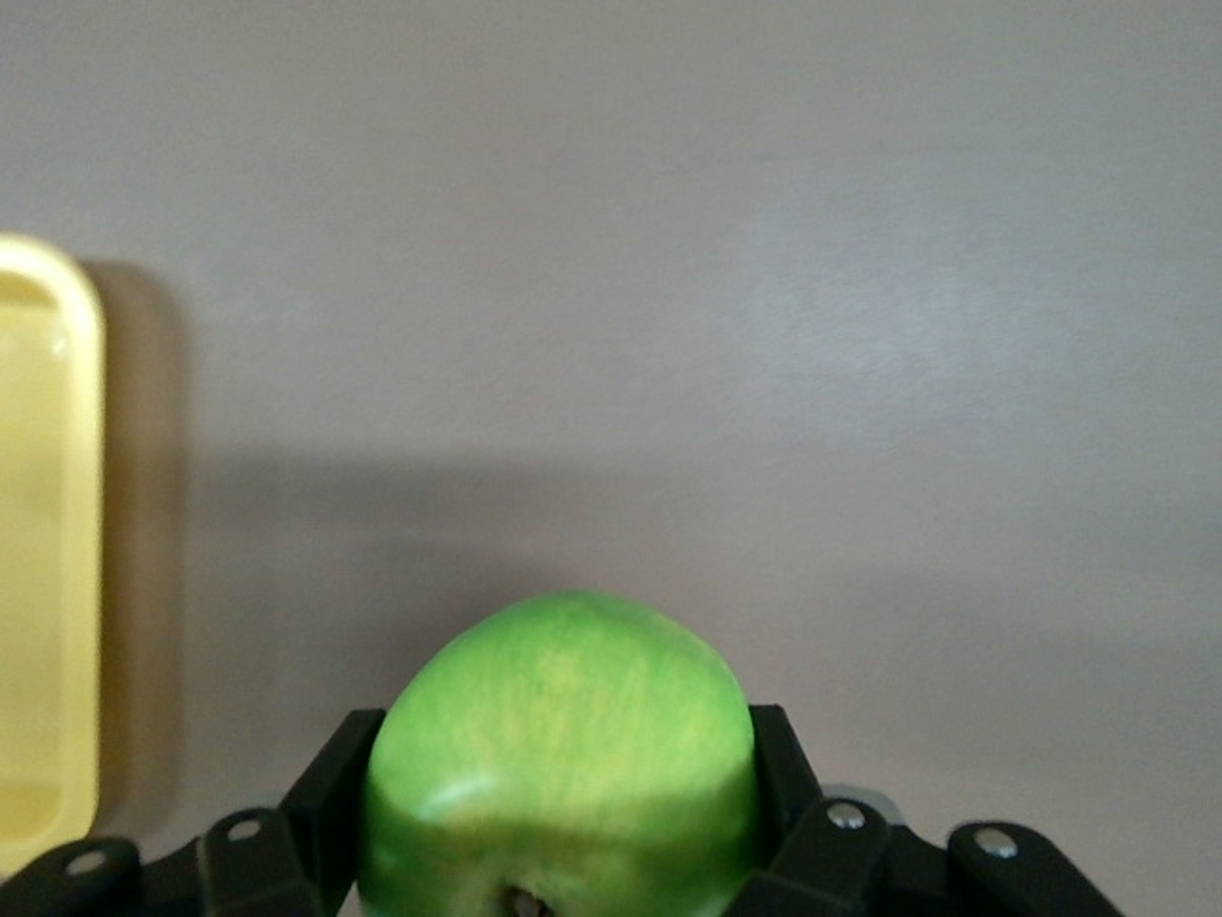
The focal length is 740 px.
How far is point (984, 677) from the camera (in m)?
0.311
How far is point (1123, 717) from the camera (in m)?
0.310
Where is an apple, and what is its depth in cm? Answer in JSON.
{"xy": [562, 768], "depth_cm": 11.2}
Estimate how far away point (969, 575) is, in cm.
30.8
